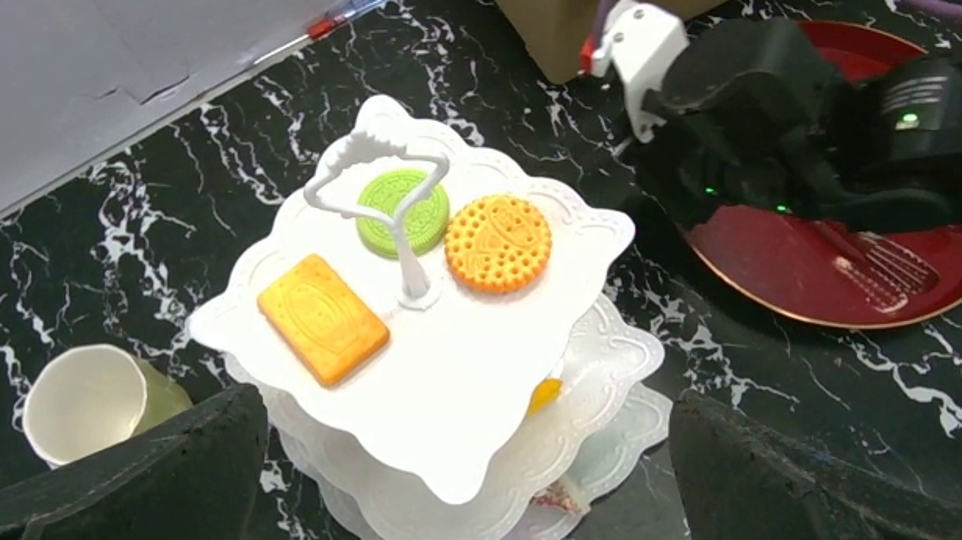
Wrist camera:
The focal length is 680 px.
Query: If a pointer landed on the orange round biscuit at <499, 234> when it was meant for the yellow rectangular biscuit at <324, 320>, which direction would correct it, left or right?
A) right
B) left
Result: B
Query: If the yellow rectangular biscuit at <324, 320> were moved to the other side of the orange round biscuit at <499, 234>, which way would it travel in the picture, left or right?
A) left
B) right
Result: B
